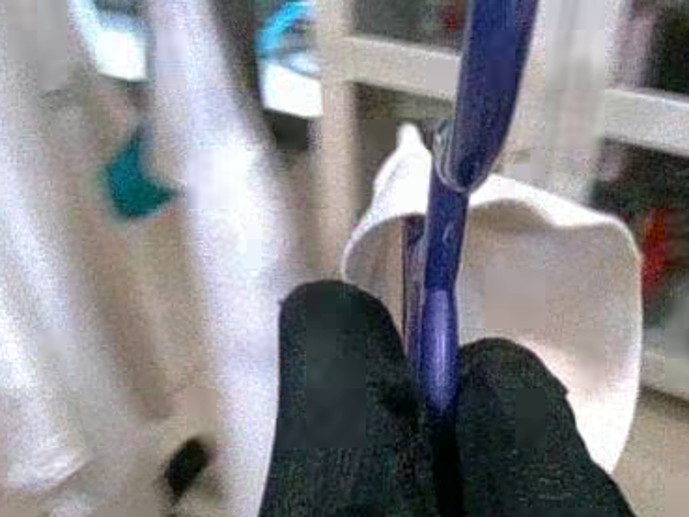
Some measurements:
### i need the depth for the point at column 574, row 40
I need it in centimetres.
88.9 cm

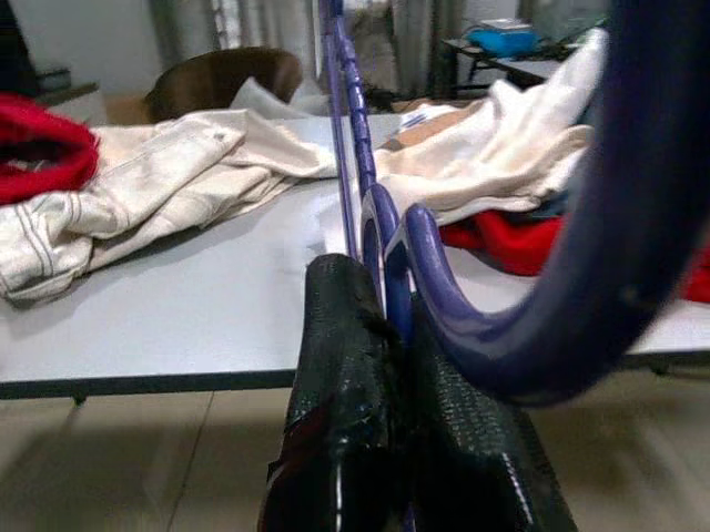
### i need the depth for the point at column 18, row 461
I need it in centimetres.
97.4 cm

